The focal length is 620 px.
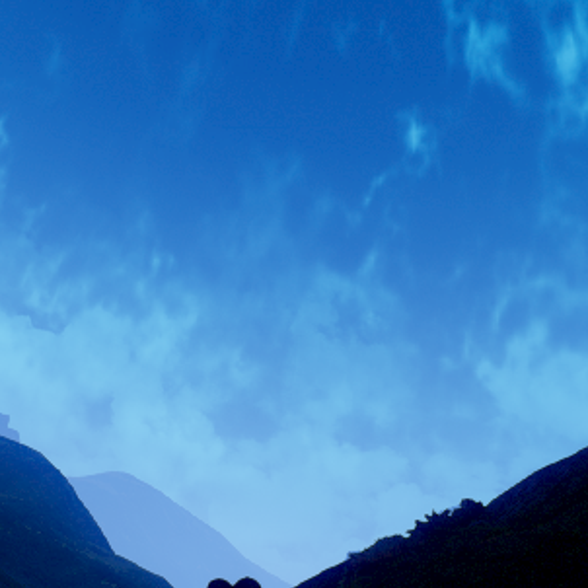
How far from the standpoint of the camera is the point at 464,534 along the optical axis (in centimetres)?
922

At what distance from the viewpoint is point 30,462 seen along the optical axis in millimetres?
72360

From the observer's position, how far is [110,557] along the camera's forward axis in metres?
63.2

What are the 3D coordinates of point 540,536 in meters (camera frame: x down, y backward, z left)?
(2.66, -7.20, -2.61)

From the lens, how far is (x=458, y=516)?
9.13 m

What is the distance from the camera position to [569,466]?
41.9 ft

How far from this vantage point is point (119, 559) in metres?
63.8

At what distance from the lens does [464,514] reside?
9249 millimetres

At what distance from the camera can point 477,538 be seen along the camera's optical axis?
836cm

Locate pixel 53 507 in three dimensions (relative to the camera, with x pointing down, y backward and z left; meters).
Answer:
(23.74, -64.17, 26.70)

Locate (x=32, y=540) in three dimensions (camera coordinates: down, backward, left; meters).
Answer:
(23.24, -53.76, 24.60)

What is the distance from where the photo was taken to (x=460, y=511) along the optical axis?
9.45 meters
